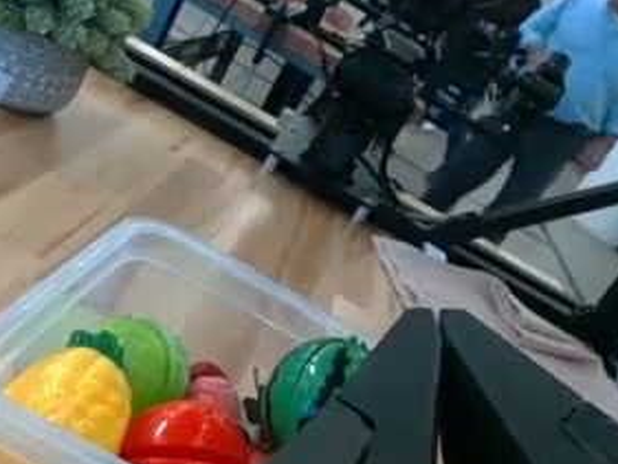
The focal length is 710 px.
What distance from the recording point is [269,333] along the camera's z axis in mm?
385

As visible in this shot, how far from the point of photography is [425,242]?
77.3cm

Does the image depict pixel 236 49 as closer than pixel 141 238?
No

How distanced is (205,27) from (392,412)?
1.94 m

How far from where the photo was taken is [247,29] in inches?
67.99

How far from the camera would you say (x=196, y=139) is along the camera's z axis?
2.337ft

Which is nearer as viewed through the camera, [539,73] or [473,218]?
[539,73]

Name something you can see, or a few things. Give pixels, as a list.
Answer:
- person (597, 58)

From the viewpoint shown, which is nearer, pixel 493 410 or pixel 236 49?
pixel 493 410

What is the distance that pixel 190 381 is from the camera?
0.34 m

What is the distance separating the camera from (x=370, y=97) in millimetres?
714

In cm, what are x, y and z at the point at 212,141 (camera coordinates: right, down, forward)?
(-9.5, -9.1, 72.8)

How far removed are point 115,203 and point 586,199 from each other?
48.0 centimetres

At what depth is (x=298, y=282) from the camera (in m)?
0.55

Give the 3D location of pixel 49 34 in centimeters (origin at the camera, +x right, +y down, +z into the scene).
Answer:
(-18.0, -13.9, 51.6)

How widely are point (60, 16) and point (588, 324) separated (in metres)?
0.62

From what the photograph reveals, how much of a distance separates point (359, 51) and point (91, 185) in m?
0.31

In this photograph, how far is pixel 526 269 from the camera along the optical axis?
83.9cm
